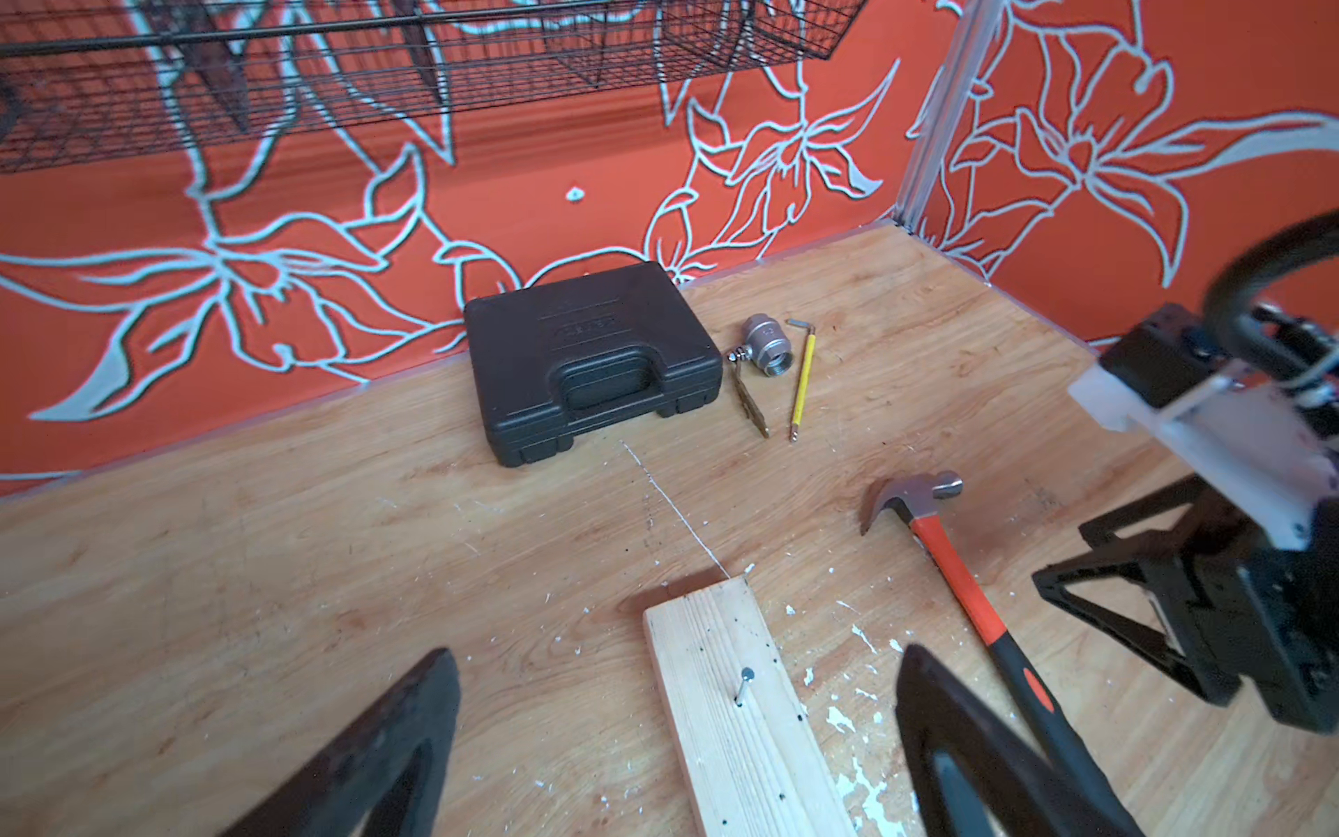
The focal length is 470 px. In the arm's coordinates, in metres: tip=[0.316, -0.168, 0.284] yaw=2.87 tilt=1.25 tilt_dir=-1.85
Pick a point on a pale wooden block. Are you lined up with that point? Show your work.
Pale wooden block: at (740, 730)
Spot straight below the gripper: (670, 823)
Offset right in the picture ≈ 0.043 m
Offset up in the picture ≈ 0.037 m
Picture right, in the arm's axes = (cos(yaw), sin(yaw)) = (cos(2.87), sin(2.87)) = (-0.963, 0.268)
Picture up, in the arm's axes = (-sin(yaw), cos(yaw)) = (-0.268, -0.963)
Move = offset right × picture right + offset up × picture up = 0.043 × (-0.963, 0.268) + 0.037 × (-0.268, -0.963) = (-0.051, -0.024) m
Target = tip + move = (0.316, -0.168) + (-0.051, -0.024) = (0.265, -0.192) m
Length of the move = √((-0.051)² + (-0.024)²) = 0.056 m
Lined up (within 0.02 m)? 0.056 ≥ 0.02, so no
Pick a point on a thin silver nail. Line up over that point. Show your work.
Thin silver nail: at (745, 679)
Spot straight below the gripper: (670, 823)
Offset right in the picture ≈ 0.041 m
Offset up in the picture ≈ 0.050 m
Picture right, in the arm's axes = (cos(yaw), sin(yaw)) = (cos(2.87), sin(2.87)) = (-0.963, 0.268)
Picture up, in the arm's axes = (-sin(yaw), cos(yaw)) = (-0.268, -0.963)
Move = offset right × picture right + offset up × picture up = 0.041 × (-0.963, 0.268) + 0.050 × (-0.268, -0.963) = (-0.053, -0.037) m
Target = tip + move = (0.316, -0.168) + (-0.053, -0.037) = (0.263, -0.205) m
Length of the move = √((-0.053)² + (-0.037)²) = 0.065 m
Already lined up (within 0.02 m)? 0.065 ≥ 0.02, so no
